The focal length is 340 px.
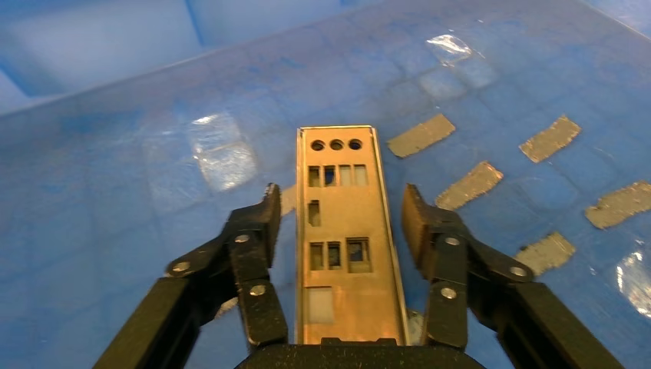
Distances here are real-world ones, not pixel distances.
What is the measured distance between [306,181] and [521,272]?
4.31 inches

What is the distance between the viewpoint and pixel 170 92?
0.252 metres

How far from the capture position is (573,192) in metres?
0.192

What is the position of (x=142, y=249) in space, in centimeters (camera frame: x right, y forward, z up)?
(-10.2, 18.4, -3.4)

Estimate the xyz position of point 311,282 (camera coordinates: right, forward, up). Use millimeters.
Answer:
(-7, 151, -42)

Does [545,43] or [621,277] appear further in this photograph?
[545,43]

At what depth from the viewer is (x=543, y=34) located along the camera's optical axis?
273 millimetres

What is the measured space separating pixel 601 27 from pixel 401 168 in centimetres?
23.0

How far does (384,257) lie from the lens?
0.515 ft

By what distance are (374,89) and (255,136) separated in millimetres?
93

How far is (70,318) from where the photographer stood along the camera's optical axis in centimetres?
16.6

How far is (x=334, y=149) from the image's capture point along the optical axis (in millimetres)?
198

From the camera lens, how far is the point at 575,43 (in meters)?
0.265

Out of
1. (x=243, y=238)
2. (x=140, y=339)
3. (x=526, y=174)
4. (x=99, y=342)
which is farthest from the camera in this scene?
(x=526, y=174)

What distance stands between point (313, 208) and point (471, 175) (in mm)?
100

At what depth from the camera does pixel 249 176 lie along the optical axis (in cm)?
20.7

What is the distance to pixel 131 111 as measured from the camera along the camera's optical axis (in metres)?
0.242

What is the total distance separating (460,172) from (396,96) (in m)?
0.074

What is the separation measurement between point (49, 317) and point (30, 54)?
0.645 feet

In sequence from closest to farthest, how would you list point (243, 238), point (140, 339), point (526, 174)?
1. point (140, 339)
2. point (243, 238)
3. point (526, 174)

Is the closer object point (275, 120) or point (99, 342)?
point (99, 342)

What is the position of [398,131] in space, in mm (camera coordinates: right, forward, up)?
(48, 222, 38)
